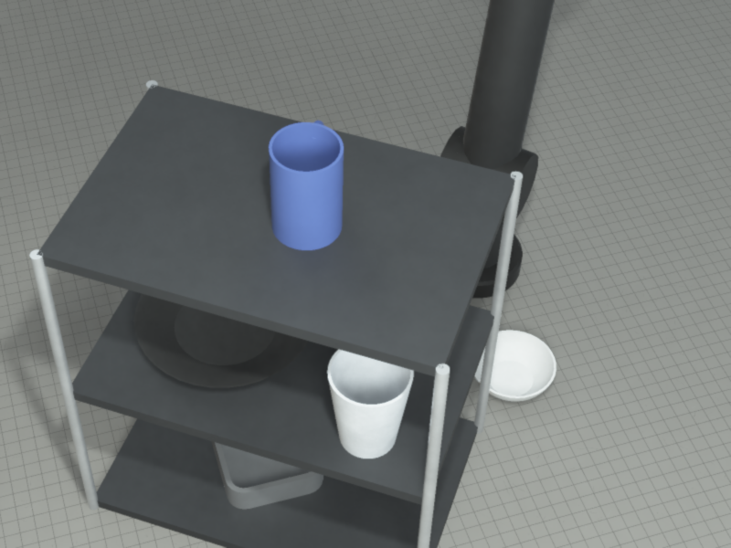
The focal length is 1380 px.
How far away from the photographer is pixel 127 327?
5.225ft

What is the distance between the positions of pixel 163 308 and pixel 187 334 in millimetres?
46

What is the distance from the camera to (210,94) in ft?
7.291

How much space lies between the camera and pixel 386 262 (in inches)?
53.82

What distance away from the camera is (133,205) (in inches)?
55.53

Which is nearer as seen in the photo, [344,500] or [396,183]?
[396,183]

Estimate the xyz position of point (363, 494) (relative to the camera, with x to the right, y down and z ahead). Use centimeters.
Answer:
(-0.3, 27.5, 171.4)

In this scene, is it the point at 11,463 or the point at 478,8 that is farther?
the point at 478,8

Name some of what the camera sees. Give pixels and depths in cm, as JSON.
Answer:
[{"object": "cup", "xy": [367, 387], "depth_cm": 149.2}, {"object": "bowl", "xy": [519, 366], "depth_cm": 186.7}]

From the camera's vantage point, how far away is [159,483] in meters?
1.717

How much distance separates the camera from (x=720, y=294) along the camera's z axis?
6.454ft

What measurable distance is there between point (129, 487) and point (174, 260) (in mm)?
461

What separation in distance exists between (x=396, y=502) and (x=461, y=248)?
0.453m

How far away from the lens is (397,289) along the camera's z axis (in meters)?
1.344

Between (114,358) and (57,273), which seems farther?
(57,273)

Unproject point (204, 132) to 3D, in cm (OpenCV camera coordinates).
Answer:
(-17.4, -15.2, 148.4)

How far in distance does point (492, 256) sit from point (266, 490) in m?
0.484

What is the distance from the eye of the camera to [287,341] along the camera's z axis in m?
1.570
